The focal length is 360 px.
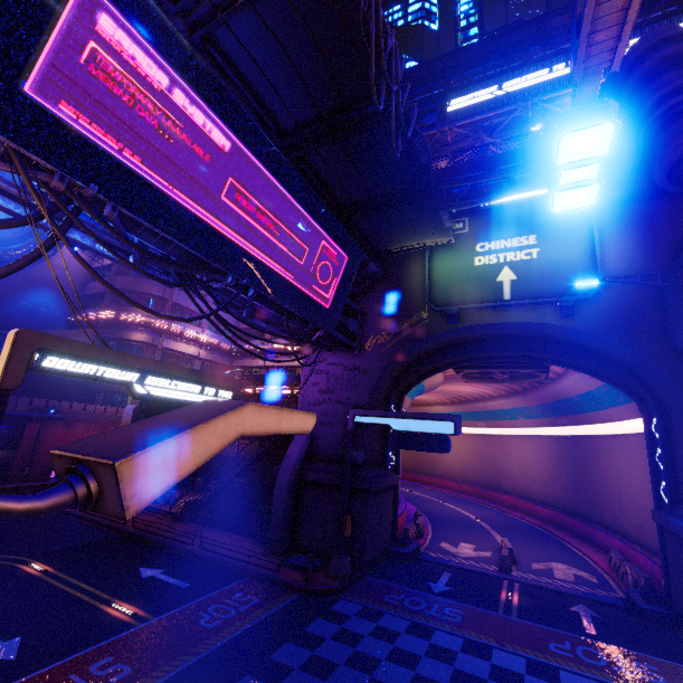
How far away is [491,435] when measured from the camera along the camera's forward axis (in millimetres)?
43712

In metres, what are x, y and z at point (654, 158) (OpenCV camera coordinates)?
(13.14, -7.70, 14.97)

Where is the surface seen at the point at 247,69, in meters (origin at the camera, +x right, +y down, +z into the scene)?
(-2.61, -7.57, 9.90)

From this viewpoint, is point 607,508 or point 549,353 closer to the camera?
point 549,353

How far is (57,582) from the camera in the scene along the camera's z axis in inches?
527

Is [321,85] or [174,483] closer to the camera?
[174,483]

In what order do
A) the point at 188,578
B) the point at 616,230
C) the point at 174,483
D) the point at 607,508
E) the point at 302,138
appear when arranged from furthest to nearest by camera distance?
the point at 607,508 → the point at 616,230 → the point at 188,578 → the point at 302,138 → the point at 174,483

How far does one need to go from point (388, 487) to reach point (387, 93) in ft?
61.2

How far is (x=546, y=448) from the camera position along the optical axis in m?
34.4

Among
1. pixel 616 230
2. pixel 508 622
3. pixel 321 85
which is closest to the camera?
pixel 321 85

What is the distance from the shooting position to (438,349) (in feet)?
69.8

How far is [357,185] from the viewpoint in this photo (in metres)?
14.2

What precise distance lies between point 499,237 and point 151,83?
15892 millimetres

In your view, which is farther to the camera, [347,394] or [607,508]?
[607,508]

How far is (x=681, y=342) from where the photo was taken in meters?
13.7

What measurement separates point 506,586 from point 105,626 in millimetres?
16332

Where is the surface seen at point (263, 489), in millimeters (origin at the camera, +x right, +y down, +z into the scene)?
(-5324, 10043, 24453)

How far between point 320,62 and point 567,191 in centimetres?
1020

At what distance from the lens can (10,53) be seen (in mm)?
6256

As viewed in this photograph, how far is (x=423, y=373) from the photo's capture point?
76.4 ft

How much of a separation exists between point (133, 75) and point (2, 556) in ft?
63.9

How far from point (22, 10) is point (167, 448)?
9.34 metres

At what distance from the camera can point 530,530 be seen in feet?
95.8
